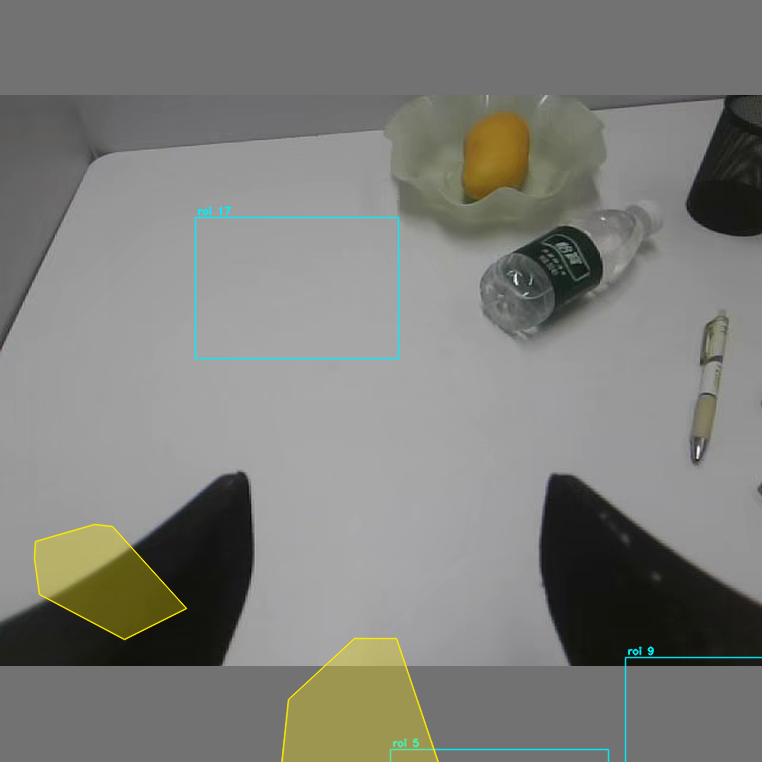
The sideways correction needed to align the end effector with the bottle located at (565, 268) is 13.0 cm to the right.
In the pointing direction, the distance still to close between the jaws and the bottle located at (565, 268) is 32.7 cm.
